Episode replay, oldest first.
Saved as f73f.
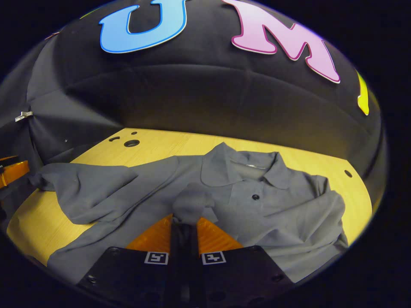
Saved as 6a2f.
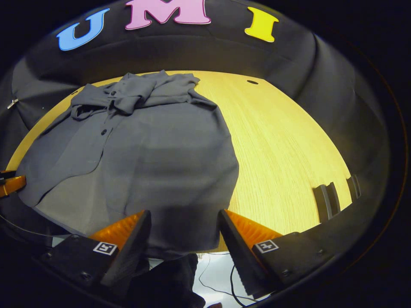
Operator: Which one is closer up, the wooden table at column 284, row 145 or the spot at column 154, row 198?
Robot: the spot at column 154, row 198
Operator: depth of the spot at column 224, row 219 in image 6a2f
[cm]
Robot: 12.2 centimeters
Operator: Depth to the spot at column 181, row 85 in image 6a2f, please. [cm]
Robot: 31.8 centimeters
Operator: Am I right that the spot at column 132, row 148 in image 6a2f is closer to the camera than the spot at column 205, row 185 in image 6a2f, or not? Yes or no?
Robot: no
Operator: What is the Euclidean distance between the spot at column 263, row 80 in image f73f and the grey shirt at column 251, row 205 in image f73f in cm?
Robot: 34.8 centimeters
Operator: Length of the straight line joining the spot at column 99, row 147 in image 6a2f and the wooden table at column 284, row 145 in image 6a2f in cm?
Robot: 33.8 centimeters
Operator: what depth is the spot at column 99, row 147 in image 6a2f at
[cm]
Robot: 18.2 centimeters
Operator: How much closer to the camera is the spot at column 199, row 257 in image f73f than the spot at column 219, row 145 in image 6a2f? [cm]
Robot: 14.2 centimeters
